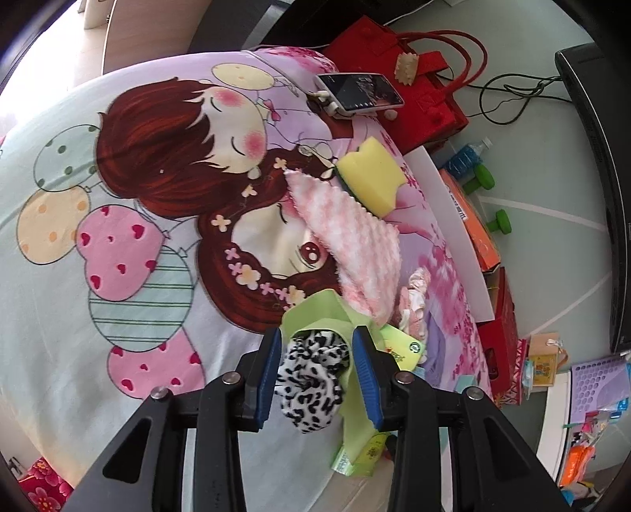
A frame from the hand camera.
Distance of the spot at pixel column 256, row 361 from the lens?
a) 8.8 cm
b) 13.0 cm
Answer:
a
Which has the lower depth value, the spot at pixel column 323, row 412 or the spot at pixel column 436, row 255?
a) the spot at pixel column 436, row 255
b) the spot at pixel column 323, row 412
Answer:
b
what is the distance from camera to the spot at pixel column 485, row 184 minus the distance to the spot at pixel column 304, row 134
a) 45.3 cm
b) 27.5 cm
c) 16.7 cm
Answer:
b
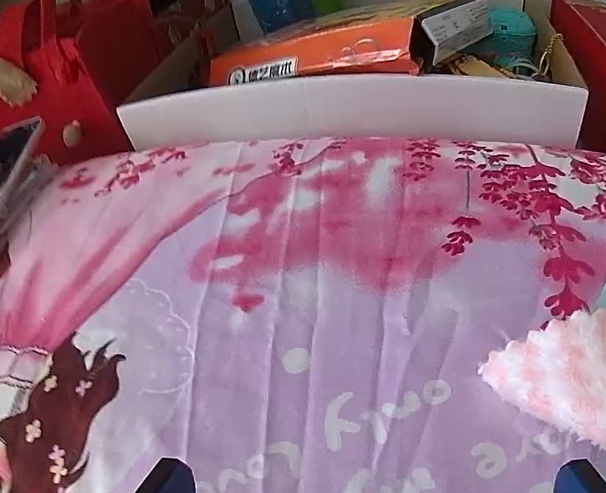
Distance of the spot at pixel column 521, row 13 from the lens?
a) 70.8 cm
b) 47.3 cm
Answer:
b
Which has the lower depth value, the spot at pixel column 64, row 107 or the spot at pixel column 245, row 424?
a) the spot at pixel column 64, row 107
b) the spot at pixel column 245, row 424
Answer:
b
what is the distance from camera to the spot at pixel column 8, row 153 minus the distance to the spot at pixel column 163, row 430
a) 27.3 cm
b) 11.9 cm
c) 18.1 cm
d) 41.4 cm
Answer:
c
